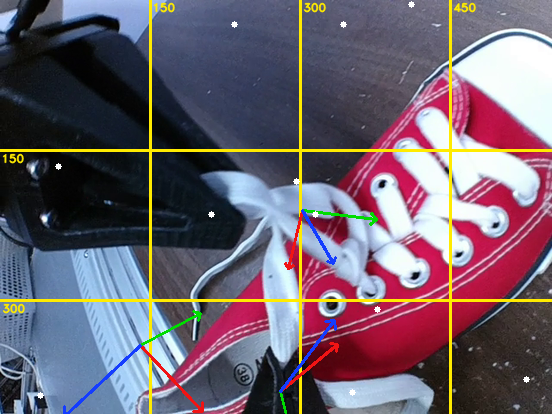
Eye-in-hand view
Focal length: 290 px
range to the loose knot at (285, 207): 86mm
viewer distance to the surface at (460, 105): 89mm
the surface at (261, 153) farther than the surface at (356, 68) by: 26mm
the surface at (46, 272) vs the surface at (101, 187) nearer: the surface at (101, 187)
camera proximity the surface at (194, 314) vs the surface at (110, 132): the surface at (110, 132)
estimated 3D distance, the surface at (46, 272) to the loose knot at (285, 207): 593mm
